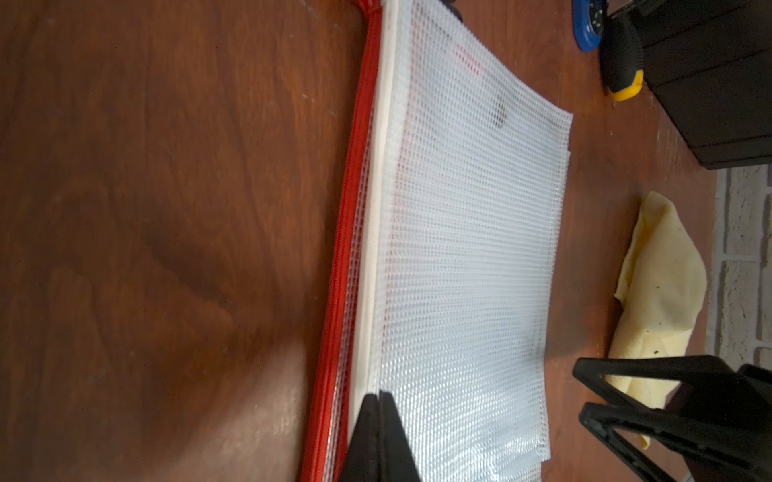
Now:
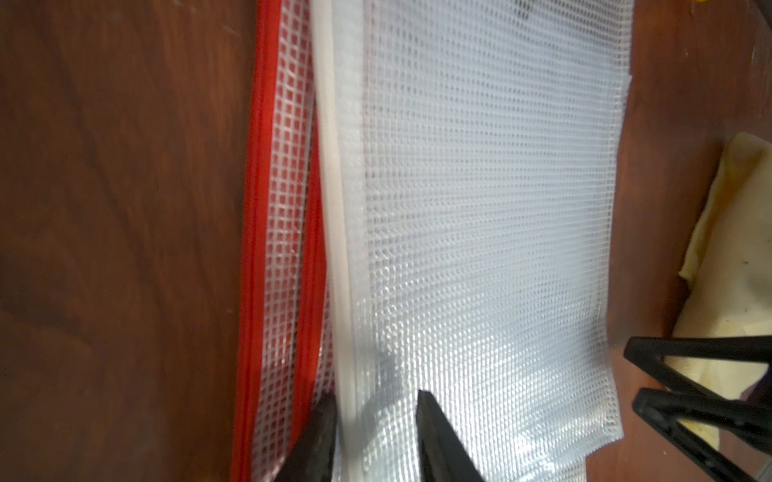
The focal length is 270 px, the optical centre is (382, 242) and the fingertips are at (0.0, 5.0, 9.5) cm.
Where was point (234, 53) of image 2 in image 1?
[333, 127]
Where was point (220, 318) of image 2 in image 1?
[310, 301]
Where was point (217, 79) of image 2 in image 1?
[322, 143]
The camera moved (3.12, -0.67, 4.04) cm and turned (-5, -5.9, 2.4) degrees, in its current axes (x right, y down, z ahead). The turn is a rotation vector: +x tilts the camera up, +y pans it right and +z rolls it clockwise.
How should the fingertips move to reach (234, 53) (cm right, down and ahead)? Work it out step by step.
Same point in image 1: (333, 127)
Lens distortion: small
Without the rotation = (333, 127) rotated by (5, 5.9, -2.4) degrees = (354, 102)
Shift in x = 354 − 234 = 120 px
Pixels from centre = 354 − 382 = -28 px
Depth = (focal length × move right − pixels from centre × move ahead) ÷ shift = (270 × 3.12 − (-28) × 4.04) ÷ 120 = (842.4 − (-113.12)) ÷ 120 = 955.52 ÷ 120 = 8.0 cm
Right of the camera ≈ -4.4 cm
Down from the camera ≈ -5.2 cm
From the fingertips = (right, down, depth) − fingertips = (-4.4, -5.2, 8.0) − (0.0, 5.0, 9.5) = (-4.4, -10.2, -1.5) cm
Between the fingers? no
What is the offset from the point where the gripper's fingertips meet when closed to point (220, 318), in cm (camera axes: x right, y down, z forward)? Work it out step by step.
Same point in image 1: (310, 301)
Lens distortion: small
Without the rotation = (310, 301) rotated by (5, 5.9, -2.4) degrees = (342, 278)
Shift in x = 342 − 220 = 122 px
Pixels from centre = 342 − 382 = -40 px
Depth = (focal length × move right − pixels from centre × move ahead) ÷ shift = (270 × 3.12 − (-40) × 4.04) ÷ 122 = (842.4 − (-161.6)) ÷ 122 = 1004 ÷ 122 = 8.2 cm
Right of the camera = (x − centre x) × depth ÷ focal length = (220 − 382) × 8.2 ÷ 270 = -4.9 cm
Down from the camera = (y − centre y) × depth ÷ focal length = (318 − 242) × 8.2 ÷ 270 = 2.3 cm
From the fingertips = (right, down, depth) − fingertips = (-4.9, 2.3, 8.2) − (0.0, 5.0, 9.5) = (-4.9, -2.7, -1.3) cm
Between the fingers? no
